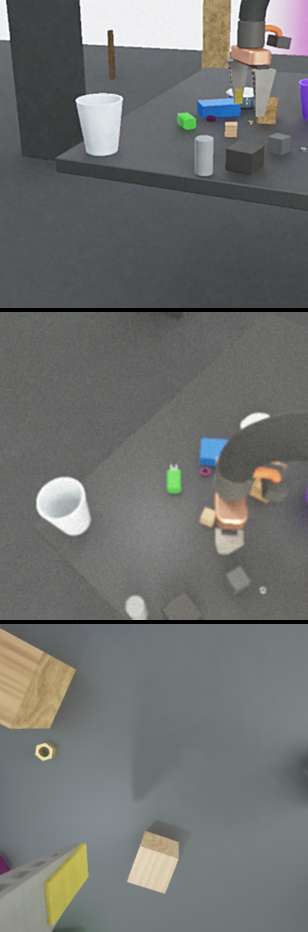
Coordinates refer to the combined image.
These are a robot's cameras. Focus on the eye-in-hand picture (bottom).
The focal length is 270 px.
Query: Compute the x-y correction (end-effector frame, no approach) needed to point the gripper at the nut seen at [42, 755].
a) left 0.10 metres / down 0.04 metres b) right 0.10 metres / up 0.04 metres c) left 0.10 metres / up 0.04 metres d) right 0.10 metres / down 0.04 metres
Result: c
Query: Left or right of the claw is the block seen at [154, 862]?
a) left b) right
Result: a
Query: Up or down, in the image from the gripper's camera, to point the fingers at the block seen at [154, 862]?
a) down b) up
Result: a
